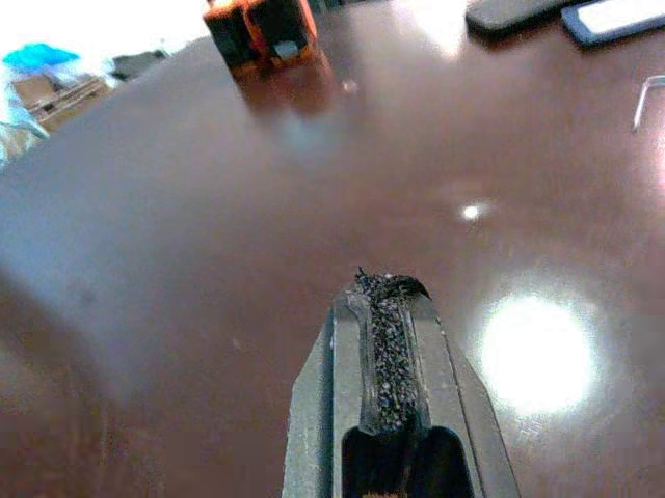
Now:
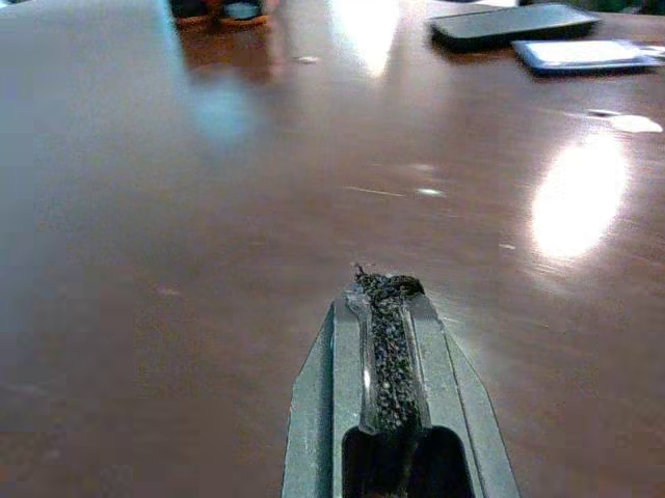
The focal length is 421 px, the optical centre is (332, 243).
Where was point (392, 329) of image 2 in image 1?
on the gripper
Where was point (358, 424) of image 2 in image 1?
on the gripper
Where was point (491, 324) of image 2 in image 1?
hidden
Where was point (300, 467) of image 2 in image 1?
on the gripper
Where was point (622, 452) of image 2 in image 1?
out of view
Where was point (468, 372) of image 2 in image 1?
on the gripper
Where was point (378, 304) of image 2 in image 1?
on the gripper
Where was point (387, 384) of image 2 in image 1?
on the gripper
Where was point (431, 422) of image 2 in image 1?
on the gripper
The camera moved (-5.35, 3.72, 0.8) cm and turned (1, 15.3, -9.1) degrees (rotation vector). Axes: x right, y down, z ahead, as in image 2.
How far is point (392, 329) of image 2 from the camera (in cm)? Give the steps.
Match in image 1: it moves with the camera, so can't triangulate
Estimated depth ≈ 8.4 cm
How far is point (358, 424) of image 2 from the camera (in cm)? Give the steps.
Match in image 1: it moves with the camera, so can't triangulate
Estimated depth ≈ 6.6 cm
